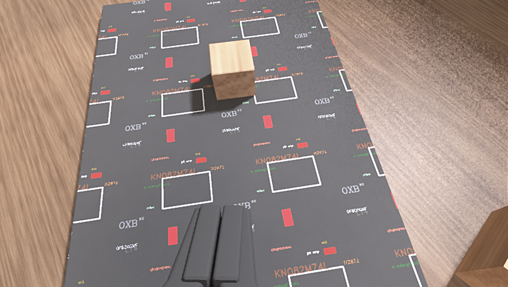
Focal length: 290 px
Input: how much distance between gripper fingers and the book
Reply in plain English.
Output: Close to 7.6 centimeters.
Input: What is the distance that the fingertips are from the block located at <232, 69>? Reply in plain English.
Output: About 9.6 centimeters from the block located at <232, 69>.
Input: Let me know the depth of point <42, 57>. Reply in plain English.
Output: About 21.5 centimeters.
Input: Aligning with point <42, 57>. Lateral correction? Vertical correction? Reply in plain English.
Output: Translate 14.7 centimeters left and 1.7 centimeters up.
Input: How much should the claw move across and up or down to aim at point <77, 268>? Reply in plain English.
Output: Approximately 7.3 centimeters left and 5.0 centimeters down.
